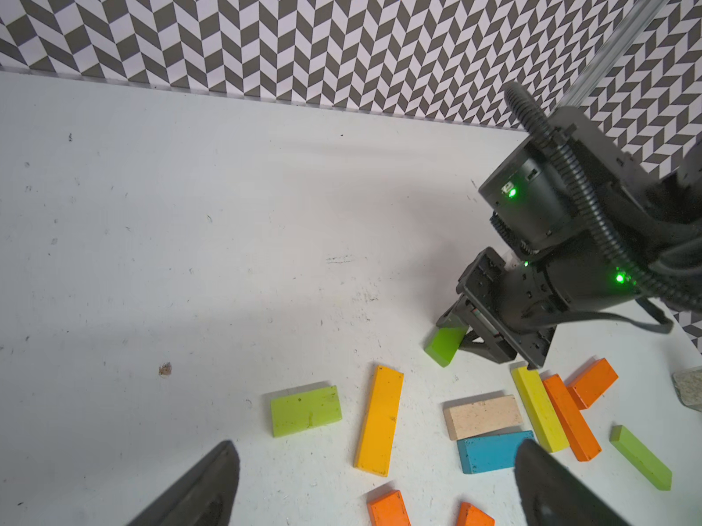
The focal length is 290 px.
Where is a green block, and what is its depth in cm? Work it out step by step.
Position in the image: (308, 410)
Edges: (272, 418), (339, 403)
Size in pixels = √((339 - 272)² + (418 - 403)²) = 69 px
Physical size ≈ 5.9 cm
Distance = focal length · physical size / size in pixels = 290 · 5.9 / 69 = 24.8 cm
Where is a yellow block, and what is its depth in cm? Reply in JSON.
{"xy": [384, 404], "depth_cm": 28.5}
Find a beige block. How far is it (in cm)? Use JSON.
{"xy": [474, 419], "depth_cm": 30.7}
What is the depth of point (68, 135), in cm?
34.2
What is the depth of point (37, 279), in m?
0.258
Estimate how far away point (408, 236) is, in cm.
42.0
